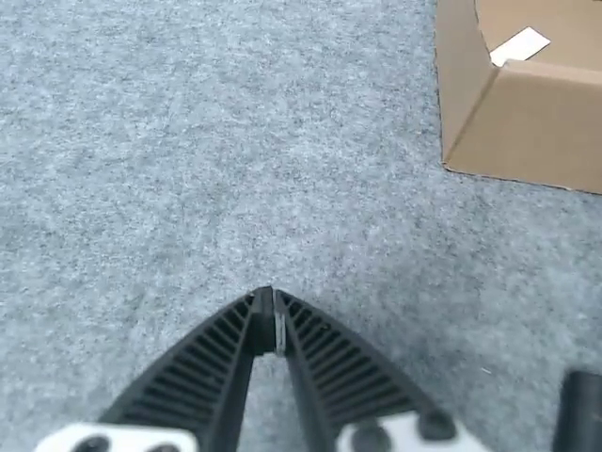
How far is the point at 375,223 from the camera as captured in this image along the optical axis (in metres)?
0.21

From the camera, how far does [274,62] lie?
0.26 meters

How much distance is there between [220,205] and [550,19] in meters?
0.27

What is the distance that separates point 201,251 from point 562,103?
168mm

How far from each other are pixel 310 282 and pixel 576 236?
135 mm

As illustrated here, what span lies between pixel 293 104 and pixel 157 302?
13.2cm

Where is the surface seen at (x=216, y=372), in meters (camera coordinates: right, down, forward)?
(-0.018, 0.032, 0.095)

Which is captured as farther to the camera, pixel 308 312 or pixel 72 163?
pixel 72 163

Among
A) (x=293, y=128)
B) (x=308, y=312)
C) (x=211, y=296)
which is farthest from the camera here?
(x=293, y=128)

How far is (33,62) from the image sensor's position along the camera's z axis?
0.25 m

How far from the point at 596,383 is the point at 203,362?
152mm

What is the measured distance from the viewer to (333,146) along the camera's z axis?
0.753ft

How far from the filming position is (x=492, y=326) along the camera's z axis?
185 millimetres

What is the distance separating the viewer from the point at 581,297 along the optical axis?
194 millimetres

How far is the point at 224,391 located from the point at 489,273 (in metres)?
0.15

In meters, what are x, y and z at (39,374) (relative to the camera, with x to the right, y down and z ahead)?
(-0.100, 0.057, 0.163)

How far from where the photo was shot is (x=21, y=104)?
0.23 meters

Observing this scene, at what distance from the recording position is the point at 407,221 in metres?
0.21

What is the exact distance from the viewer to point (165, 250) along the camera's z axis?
0.19 m

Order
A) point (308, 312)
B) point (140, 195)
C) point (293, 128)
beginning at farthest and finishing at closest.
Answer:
1. point (293, 128)
2. point (140, 195)
3. point (308, 312)

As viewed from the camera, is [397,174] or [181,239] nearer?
[181,239]

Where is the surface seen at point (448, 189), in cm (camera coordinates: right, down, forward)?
(7.7, -1.9, 22.0)
